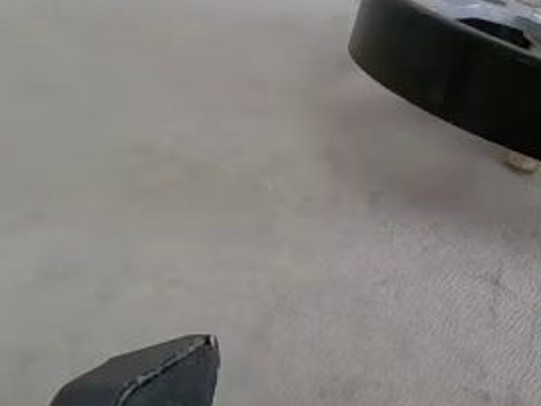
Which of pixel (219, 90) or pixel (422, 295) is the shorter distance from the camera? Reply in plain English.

Looks like pixel (422, 295).

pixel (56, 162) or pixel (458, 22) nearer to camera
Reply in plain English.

Pixel (458, 22) sits closer.

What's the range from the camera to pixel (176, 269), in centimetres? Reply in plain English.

Depth: 14.0 cm.

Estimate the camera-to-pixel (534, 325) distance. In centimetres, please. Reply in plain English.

Close to 13.3 cm.

